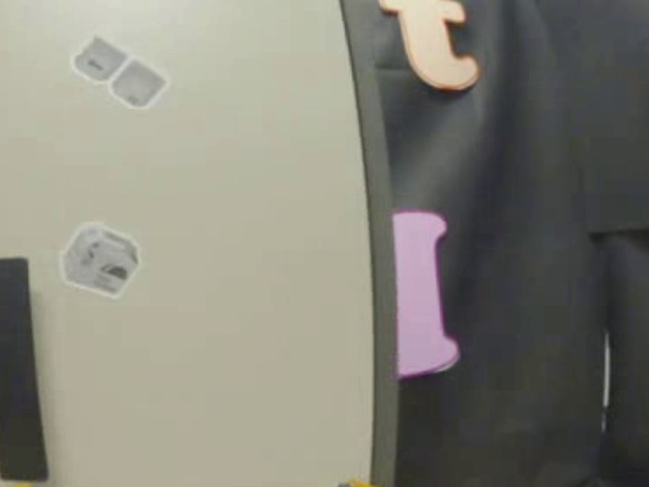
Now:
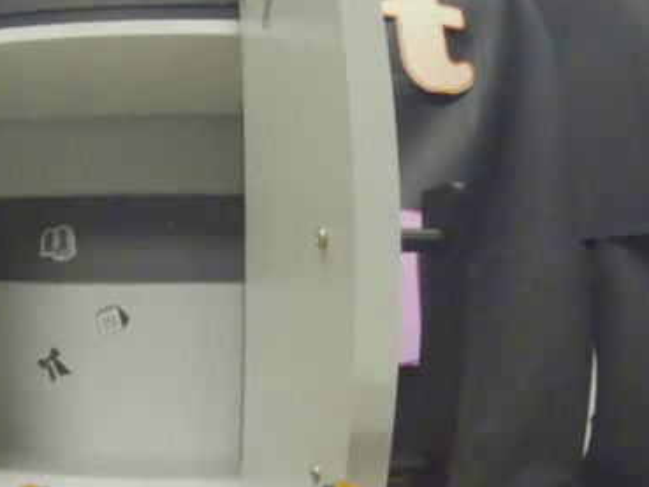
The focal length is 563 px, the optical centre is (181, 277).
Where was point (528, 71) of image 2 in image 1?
[528, 65]
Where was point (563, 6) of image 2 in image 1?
[561, 0]
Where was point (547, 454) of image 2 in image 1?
[566, 450]
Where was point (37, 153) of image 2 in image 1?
hidden
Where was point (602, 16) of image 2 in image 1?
[602, 11]
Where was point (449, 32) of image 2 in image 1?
[451, 27]
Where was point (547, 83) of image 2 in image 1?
[547, 77]
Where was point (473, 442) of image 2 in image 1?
[493, 444]
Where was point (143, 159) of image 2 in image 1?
hidden
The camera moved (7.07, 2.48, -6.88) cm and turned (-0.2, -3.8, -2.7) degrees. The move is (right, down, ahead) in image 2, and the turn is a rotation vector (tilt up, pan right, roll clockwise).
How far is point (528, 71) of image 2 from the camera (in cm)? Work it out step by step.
In image 1: (528, 65)
Lens distortion: too large to triangulate
Estimated depth ≈ 93.5 cm
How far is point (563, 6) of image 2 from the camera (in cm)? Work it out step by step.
In image 1: (561, 0)
Lens distortion: too large to triangulate
Estimated depth ≈ 85.1 cm
